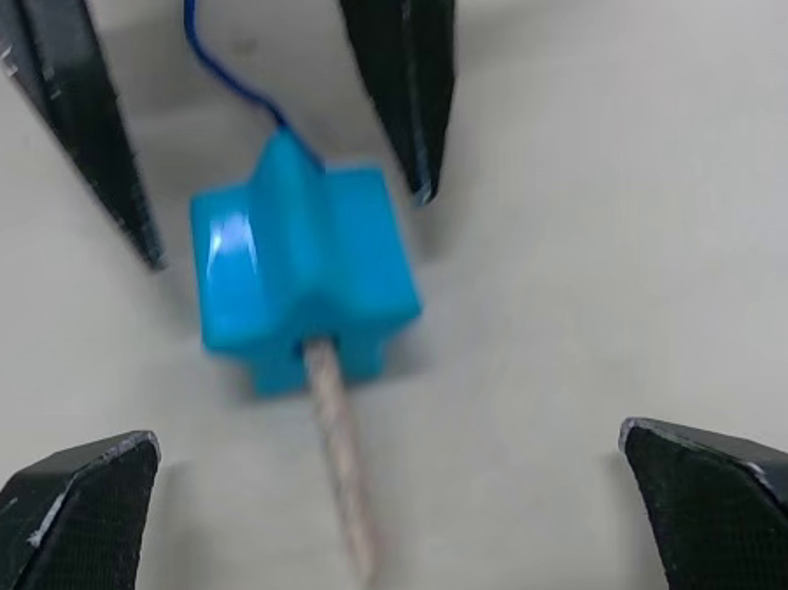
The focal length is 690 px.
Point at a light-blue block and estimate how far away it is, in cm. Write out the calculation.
Position in the image: (300, 258)
Opposite edges: (198, 275), (402, 242)
Span in the image = sqrt((402 - 198)^2 + (275 - 242)^2) = 207 px
Physical span: about 3.3 cm
Distance = focal length * physical span / span in the image = 690 * 3.3 / 207 = 11.0 cm
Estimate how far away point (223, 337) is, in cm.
10.5
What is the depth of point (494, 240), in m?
0.129
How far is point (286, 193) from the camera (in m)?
0.108
